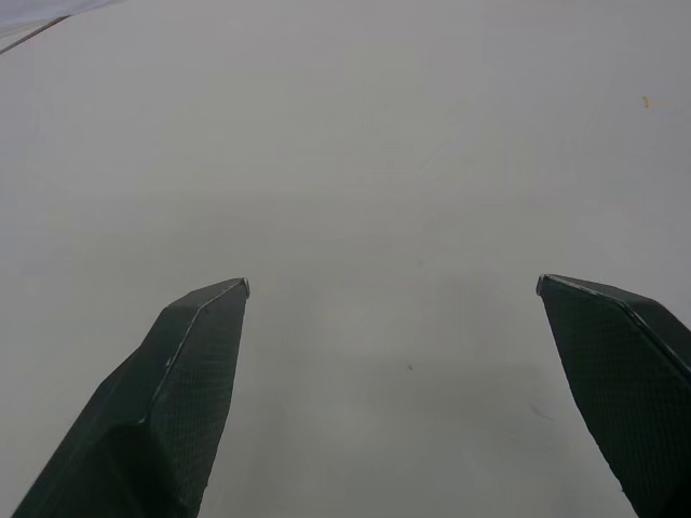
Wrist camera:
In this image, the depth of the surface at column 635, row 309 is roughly 71 mm.
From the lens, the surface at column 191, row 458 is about 65 mm away.
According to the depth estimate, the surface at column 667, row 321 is 68 mm from the camera.
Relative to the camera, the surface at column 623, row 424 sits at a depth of 72 mm.
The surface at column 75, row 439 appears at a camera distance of 55 mm.
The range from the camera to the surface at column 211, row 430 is 74 mm.
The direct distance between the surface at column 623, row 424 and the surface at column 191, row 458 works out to 71 mm.
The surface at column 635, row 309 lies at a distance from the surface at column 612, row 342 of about 7 mm.
